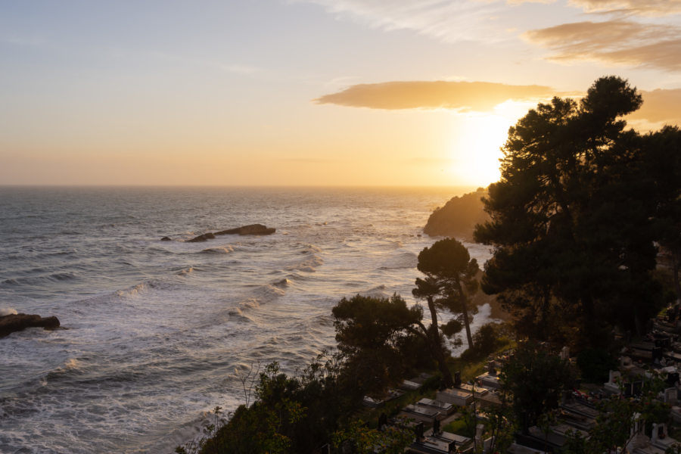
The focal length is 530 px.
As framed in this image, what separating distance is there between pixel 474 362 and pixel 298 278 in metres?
29.6

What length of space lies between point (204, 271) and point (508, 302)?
138 ft

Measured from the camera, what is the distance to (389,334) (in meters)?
24.9

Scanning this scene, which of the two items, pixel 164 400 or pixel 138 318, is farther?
pixel 138 318

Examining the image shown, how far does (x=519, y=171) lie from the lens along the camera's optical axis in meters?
25.5

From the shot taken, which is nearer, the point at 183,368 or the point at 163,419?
the point at 163,419

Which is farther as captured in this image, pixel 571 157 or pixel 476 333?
pixel 476 333

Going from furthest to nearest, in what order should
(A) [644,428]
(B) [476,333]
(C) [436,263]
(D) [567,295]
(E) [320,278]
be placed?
(E) [320,278], (B) [476,333], (C) [436,263], (D) [567,295], (A) [644,428]

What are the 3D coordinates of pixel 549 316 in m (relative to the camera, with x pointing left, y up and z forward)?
(-10.20, -4.37, 25.67)

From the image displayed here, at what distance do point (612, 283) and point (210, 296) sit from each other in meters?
34.6

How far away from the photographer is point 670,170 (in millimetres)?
24125

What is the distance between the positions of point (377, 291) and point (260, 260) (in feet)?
81.9

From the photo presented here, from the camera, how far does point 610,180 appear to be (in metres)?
24.4

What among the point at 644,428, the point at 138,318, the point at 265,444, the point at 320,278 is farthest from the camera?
the point at 320,278

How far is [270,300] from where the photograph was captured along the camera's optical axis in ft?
151

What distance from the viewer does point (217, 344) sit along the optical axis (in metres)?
33.6

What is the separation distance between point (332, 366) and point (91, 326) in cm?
2037

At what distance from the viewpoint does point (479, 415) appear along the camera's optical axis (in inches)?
721

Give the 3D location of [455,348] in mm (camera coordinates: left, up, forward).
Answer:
(-7446, -7889, 34219)

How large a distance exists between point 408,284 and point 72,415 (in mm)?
35878

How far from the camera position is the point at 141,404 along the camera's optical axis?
81.3ft

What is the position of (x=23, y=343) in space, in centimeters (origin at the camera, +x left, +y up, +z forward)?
(1998, -731, 3316)

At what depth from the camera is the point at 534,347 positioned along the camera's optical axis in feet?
70.1
